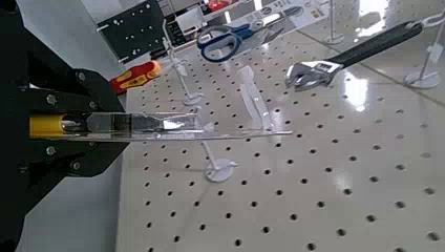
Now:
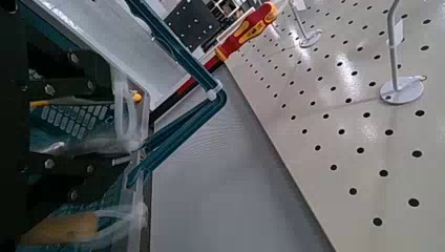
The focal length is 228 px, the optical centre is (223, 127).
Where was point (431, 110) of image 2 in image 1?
[226, 193]
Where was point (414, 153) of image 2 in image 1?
[200, 226]
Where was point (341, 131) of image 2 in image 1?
[170, 193]
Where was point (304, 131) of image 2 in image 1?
[148, 184]
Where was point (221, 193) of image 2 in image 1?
[64, 227]
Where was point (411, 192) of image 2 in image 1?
out of view
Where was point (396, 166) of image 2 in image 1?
[186, 234]
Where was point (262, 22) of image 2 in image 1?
[144, 76]
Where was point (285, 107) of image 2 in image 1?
[146, 156]
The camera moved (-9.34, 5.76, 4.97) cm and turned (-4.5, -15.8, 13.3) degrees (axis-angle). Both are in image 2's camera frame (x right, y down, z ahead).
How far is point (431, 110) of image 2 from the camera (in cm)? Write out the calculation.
Match in image 1: (226, 193)
Lens distortion: small
With the camera's turn undone = (226, 193) rotated by (4.5, 15.8, -13.3) degrees = (303, 167)
Disparity in x = 303 - 431 = -128 px
Pixels from centre = 303 - 223 = 80 px
Depth = (focal length × move right - pixels from centre × move ahead) / disparity = (228 × (-9.34) - 80 × 4.97) / (-128) = (-2129.52 - 397.6) / (-128) = -2527.12 / (-128) = 19.7 cm
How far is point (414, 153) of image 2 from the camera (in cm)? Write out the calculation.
Match in image 1: (200, 226)
Lens distortion: small
With the camera's turn undone = (200, 226) rotated by (4.5, 15.8, -13.3) degrees = (284, 203)
Disparity in x = 284 - 414 = -130 px
Pixels from centre = 284 - 223 = 61 px
Depth = (focal length × move right - pixels from centre × move ahead) / disparity = (228 × (-9.34) - 61 × 4.97) / (-130) = (-2129.52 - 303.17) / (-130) = -2432.69 / (-130) = 18.7 cm
